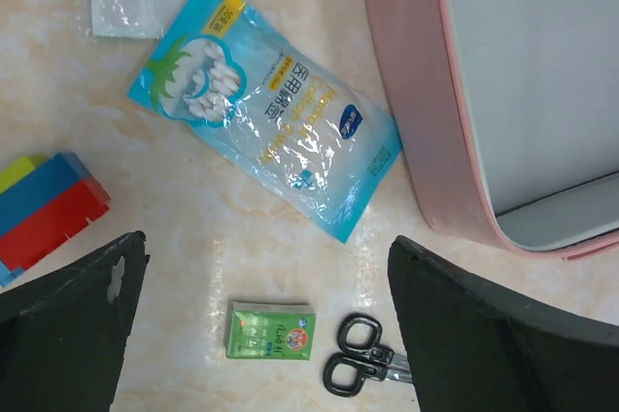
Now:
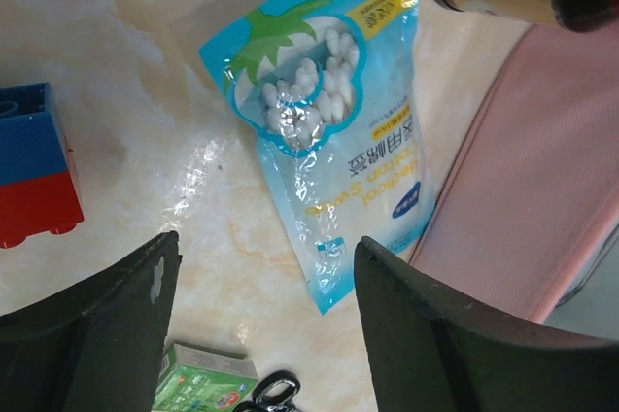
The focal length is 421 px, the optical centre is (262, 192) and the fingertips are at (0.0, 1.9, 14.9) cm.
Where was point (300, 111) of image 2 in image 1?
[207, 97]
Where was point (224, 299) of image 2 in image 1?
[254, 256]
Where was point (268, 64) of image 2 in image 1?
[171, 83]
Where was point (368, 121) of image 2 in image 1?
[259, 81]
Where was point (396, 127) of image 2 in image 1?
[287, 75]
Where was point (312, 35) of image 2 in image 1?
[188, 55]
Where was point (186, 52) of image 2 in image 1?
[132, 104]
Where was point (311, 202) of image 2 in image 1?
[258, 153]
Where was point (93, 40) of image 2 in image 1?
[85, 121]
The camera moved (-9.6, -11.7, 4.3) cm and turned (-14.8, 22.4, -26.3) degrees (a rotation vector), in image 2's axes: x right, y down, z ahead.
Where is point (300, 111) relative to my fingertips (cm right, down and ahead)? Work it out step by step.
Match in image 1: (207, 97)
Lens distortion: small
With the camera's turn undone = (207, 97) rotated by (14.8, -22.4, 26.3) degrees = (101, -107)
Shift in y = -107 - 111 = -218 px
Pixels from centre = -107 - 192 = -299 px
Depth = (focal length * move down - pixels from centre * move ahead) / shift = (421 * (-11.7) - (-299) * 4.3) / (-218) = (-4925.7 - (-1285.7)) / (-218) = -3640 / (-218) = 16.7 cm
Right of the camera = (x - centre x) * depth / focal length = (300 - 262) * 16.7 / 421 = 1.5 cm
Down from the camera = (y - centre y) * depth / focal length = (111 - 192) * 16.7 / 421 = -3.2 cm
Offset = (right, down, depth) - fingertips = (1.5, -3.2, 16.7) - (0.0, 1.9, 14.9) = (1.5, -5.1, 1.8) cm
Between the fingers? no
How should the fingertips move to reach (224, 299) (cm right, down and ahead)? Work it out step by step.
Match in image 1: (254, 256)
Lens distortion: small
With the camera's turn undone = (254, 256) rotated by (14.8, -22.4, 26.3) degrees = (79, 98)
Shift in y = 98 - 299 = -201 px
Pixels from centre = 98 - 192 = -94 px
Depth = (focal length * move down - pixels from centre * move ahead) / shift = (421 * (-11.7) - (-94) * 4.3) / (-201) = (-4925.7 - (-404.2)) / (-201) = -4521.5 / (-201) = 22.5 cm
Right of the camera = (x - centre x) * depth / focal length = (224 - 262) * 22.5 / 421 = -2.0 cm
Down from the camera = (y - centre y) * depth / focal length = (299 - 192) * 22.5 / 421 = 5.7 cm
Offset = (right, down, depth) - fingertips = (-2.0, 5.7, 22.5) - (0.0, 1.9, 14.9) = (-2.0, 3.8, 7.6) cm
Between the fingers? no
